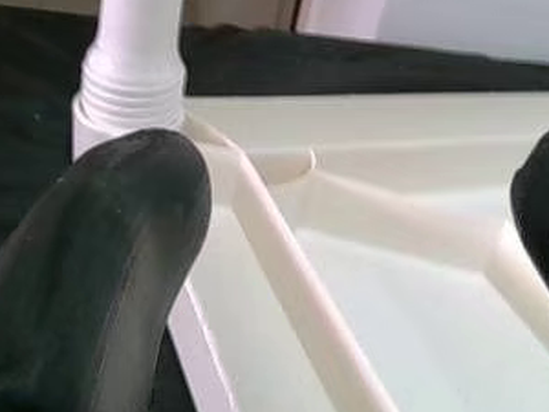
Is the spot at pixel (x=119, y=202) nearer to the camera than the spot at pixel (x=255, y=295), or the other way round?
It's the spot at pixel (x=119, y=202).
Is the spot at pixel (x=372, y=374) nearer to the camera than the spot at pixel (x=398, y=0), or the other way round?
It's the spot at pixel (x=372, y=374).
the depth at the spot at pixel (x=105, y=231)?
Maybe 7.3 cm.
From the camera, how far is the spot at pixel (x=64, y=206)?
Estimated at 7.5 cm.
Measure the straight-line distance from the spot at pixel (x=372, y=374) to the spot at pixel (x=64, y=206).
roughly 17.3 cm
